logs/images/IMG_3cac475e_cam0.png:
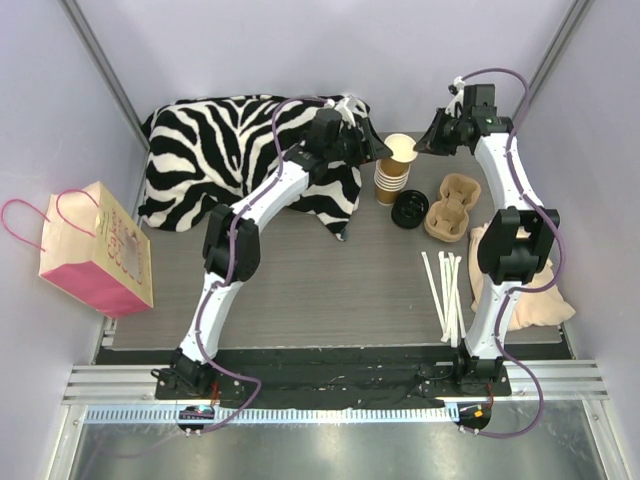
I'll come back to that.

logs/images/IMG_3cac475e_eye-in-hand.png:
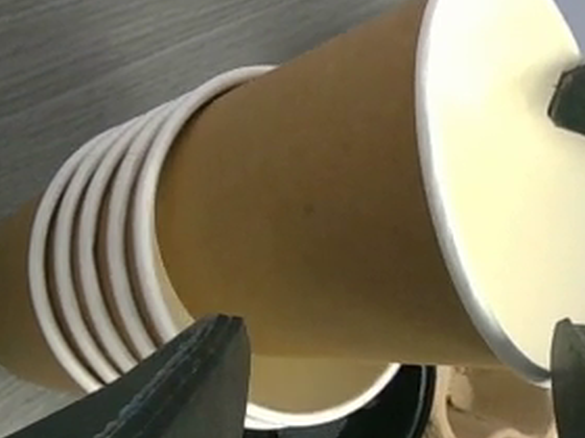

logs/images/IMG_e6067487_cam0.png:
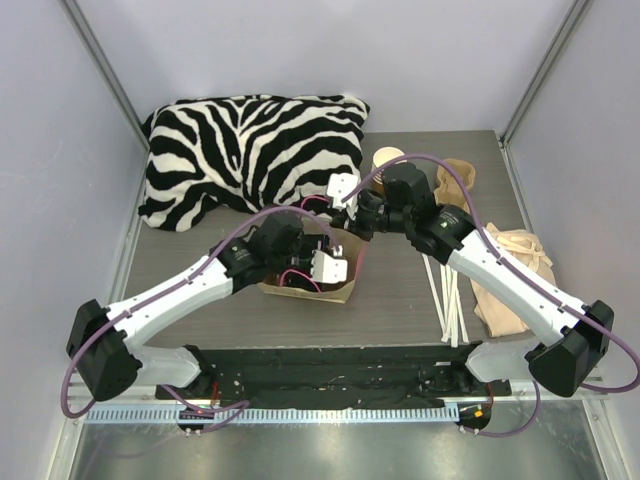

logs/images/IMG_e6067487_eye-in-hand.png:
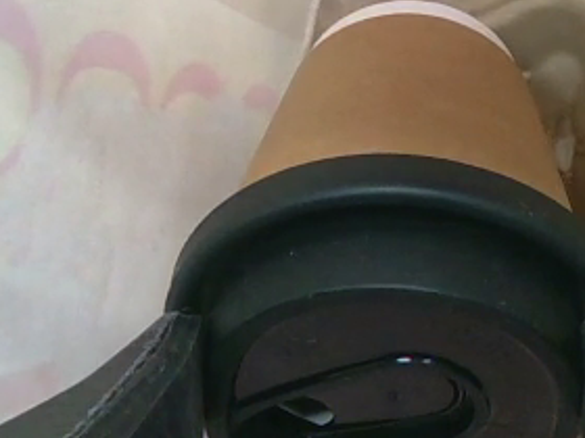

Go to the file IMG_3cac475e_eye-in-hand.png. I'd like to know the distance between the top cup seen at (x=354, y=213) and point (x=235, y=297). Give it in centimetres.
4.1

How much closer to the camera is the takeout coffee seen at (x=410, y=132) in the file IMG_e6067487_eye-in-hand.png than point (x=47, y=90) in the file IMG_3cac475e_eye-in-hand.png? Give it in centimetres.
17.6

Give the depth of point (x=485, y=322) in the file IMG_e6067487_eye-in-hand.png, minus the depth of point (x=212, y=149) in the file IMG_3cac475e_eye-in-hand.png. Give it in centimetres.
-5.1

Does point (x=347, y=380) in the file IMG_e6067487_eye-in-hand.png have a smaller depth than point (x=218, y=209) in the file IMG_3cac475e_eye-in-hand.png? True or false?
True.

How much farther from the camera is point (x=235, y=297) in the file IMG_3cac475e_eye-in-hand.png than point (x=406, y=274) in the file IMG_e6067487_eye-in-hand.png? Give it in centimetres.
4.7

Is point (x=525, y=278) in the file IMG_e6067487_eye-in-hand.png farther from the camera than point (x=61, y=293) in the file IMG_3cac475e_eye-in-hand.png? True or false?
False.

